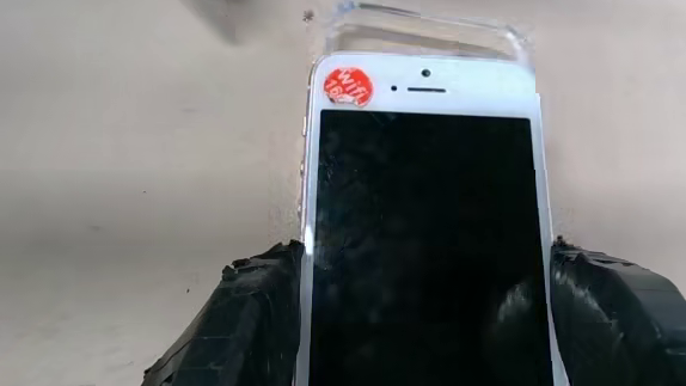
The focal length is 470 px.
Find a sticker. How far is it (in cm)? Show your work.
Pixel: (347, 86)
Edges: (326, 81), (371, 90)
Size in pixels = √((371 - 326)² + (90 - 81)²) = 46 px
True size ≈ 1.1 cm
Distance from the camera = focal length × true size / size in pixels = 470 × 1.1 / 46 = 11.2 cm
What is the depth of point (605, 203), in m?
0.121
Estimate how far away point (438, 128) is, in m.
0.111
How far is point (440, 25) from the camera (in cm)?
13.0
